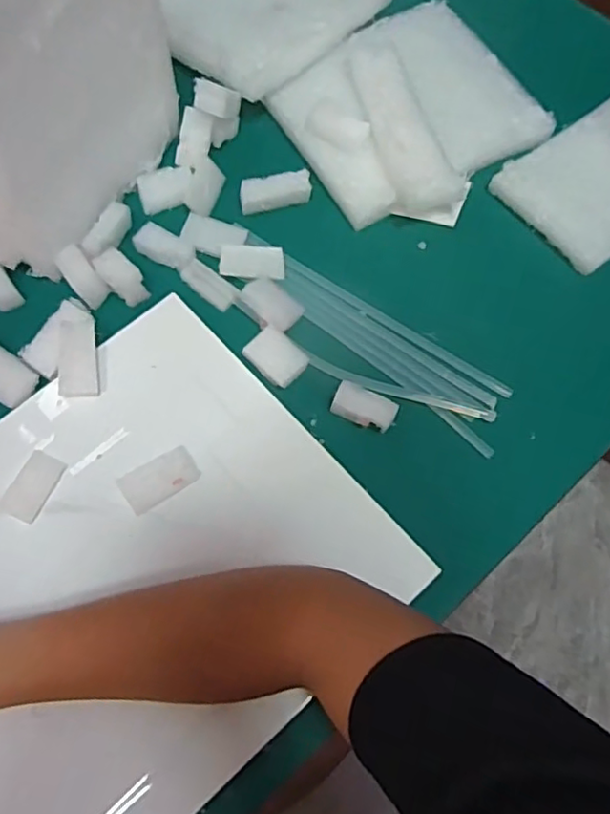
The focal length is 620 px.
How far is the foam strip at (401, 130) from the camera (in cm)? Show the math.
Opposite edges: (382, 45), (435, 212)
Actual size ≈ 15.2 cm
Size in the image = √((435 − 382)² + (212 − 45)²) = 175 px
Depth = focal length × actual size / size in the image = 620 × 15.2 / 175 = 53.9 cm
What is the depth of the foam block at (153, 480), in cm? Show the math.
Opposite edges: (125, 499), (192, 458)
Actual size ≈ 5.7 cm
Size in the image = √((192 − 125)² + (499 − 458)²) = 79 px
Depth = focal length × actual size / size in the image = 620 × 5.7 / 79 = 44.7 cm
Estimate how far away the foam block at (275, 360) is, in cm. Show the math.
Opposite edges: (255, 336), (297, 378)
Actual size ≈ 4.5 cm
Size in the image = √((297 − 255)² + (378 − 336)²) = 59 px
Depth = focal length × actual size / size in the image = 620 × 4.5 / 59 = 47.3 cm
